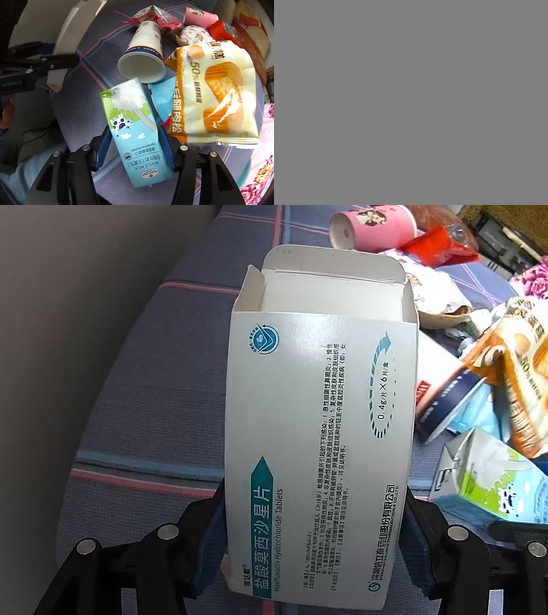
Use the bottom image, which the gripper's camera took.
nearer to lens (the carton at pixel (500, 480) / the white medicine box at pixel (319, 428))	the white medicine box
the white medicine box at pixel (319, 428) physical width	59 mm
